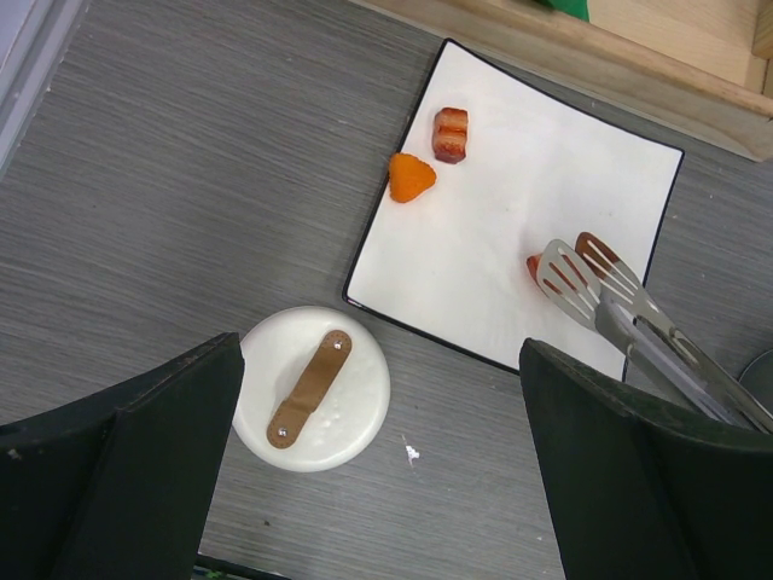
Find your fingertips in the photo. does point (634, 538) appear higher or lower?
In the photo, point (634, 538) appears lower than the fingertips.
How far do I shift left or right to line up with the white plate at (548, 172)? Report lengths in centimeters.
The horizontal offset in the image from the tool tip to the white plate at (548, 172) is 12.7 centimeters to the right.
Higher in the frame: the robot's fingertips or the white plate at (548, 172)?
In the frame, the white plate at (548, 172) appears higher than the robot's fingertips.
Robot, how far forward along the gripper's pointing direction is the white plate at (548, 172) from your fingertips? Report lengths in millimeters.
Measured along the approach axis, the fingertips are short of the white plate at (548, 172) by 222 millimeters.
